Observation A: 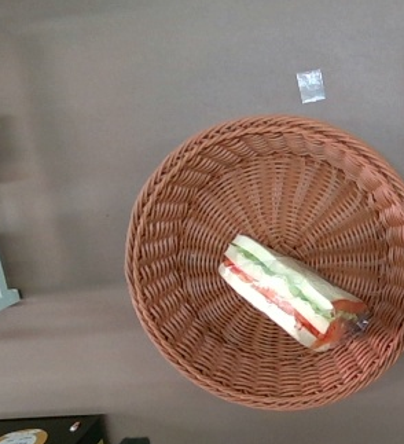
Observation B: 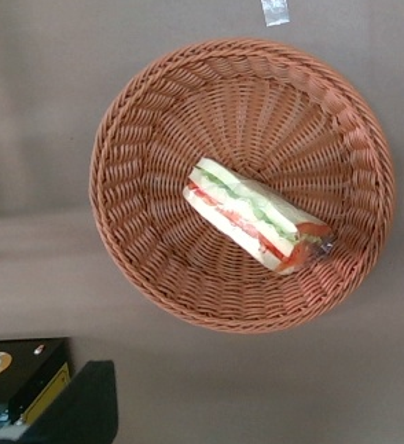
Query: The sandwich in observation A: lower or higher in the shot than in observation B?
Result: lower
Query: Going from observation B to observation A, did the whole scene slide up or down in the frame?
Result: down
